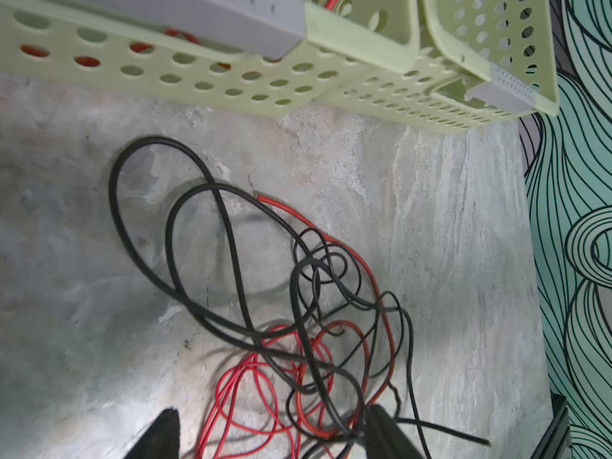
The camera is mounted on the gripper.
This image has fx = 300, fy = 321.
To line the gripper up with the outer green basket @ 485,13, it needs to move 0.20 metres right.
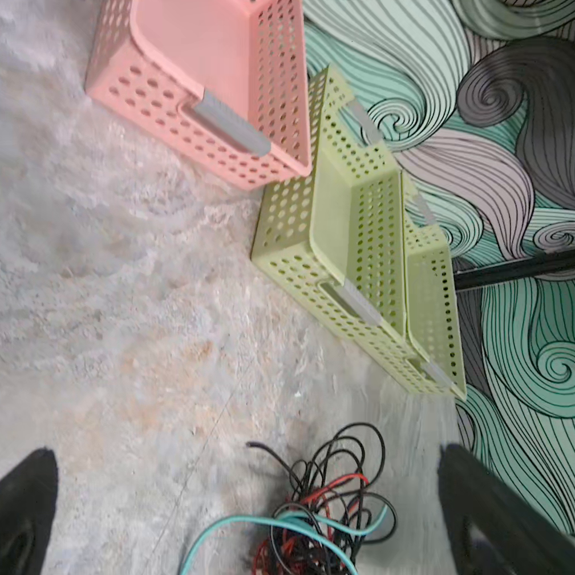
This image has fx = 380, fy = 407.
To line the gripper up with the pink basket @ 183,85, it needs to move 0.04 metres left.
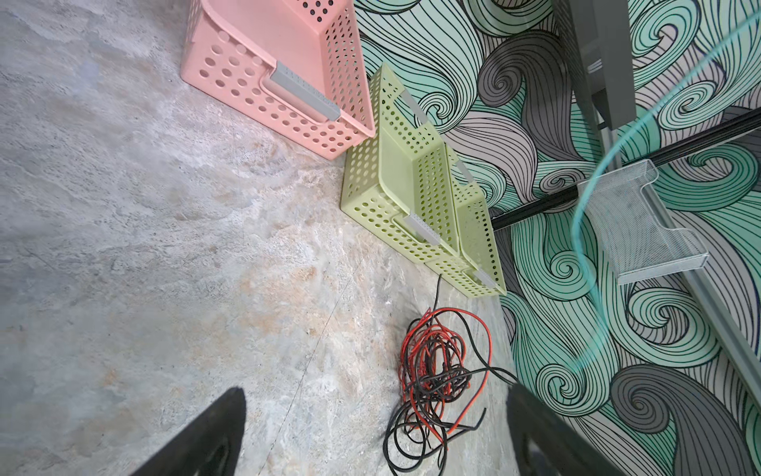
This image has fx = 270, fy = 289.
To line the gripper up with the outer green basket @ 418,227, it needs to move 0.07 metres right.
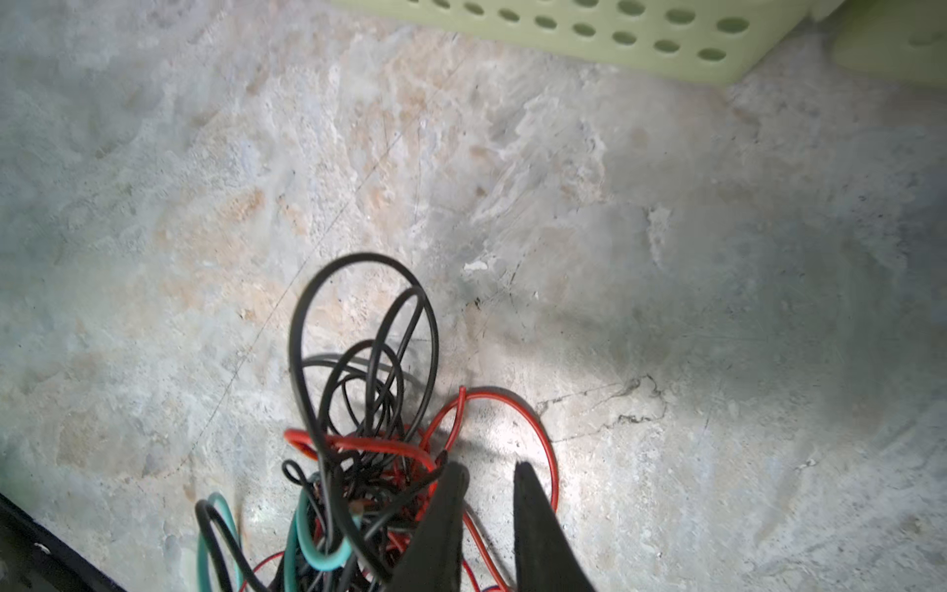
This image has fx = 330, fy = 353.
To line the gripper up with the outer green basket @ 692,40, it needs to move 0.07 metres right.
